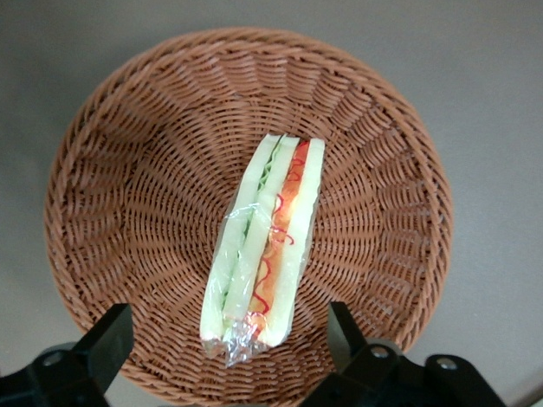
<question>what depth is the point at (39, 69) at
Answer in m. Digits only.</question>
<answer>0.277</answer>
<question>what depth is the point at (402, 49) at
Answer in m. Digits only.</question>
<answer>0.269</answer>
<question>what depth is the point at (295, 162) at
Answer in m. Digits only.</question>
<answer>0.232</answer>
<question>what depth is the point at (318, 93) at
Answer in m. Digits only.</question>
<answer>0.243</answer>
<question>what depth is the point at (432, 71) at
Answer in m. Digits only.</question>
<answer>0.271</answer>
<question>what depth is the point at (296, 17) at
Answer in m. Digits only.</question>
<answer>0.266</answer>
